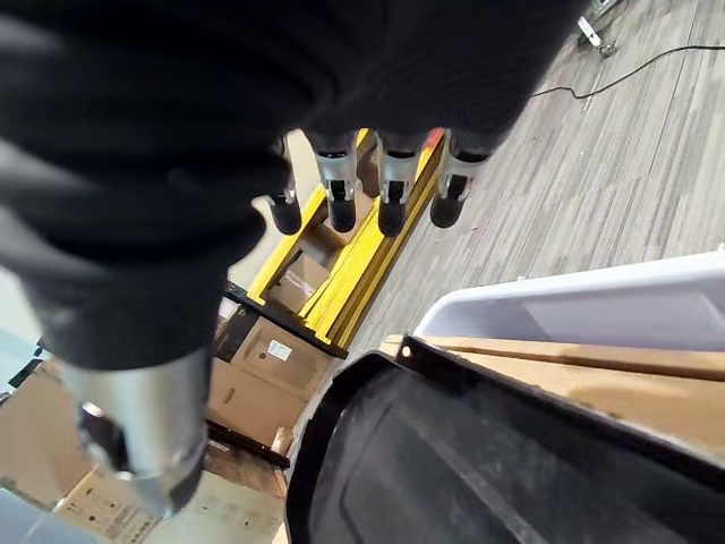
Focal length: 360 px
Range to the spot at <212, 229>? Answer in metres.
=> approximately 0.062 m
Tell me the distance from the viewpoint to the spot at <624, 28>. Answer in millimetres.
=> approximately 1136 mm
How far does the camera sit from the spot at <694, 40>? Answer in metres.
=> approximately 0.888 m
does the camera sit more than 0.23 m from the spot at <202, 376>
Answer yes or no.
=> no
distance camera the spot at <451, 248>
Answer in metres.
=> approximately 1.405 m
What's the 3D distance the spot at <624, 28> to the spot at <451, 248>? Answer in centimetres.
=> approximately 88.1 cm
